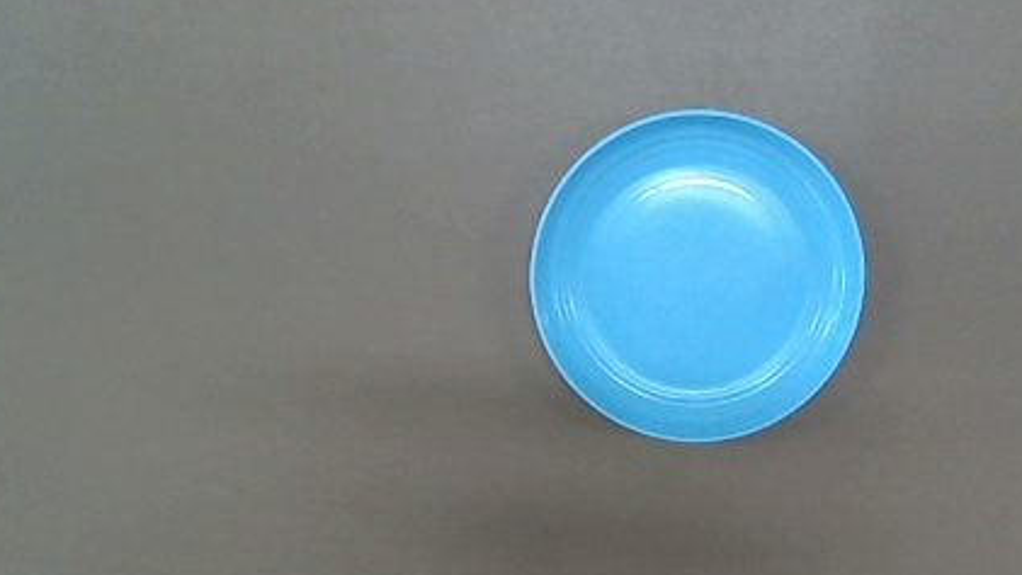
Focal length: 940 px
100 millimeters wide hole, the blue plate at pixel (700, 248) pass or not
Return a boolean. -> false
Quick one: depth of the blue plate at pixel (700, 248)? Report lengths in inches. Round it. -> 22
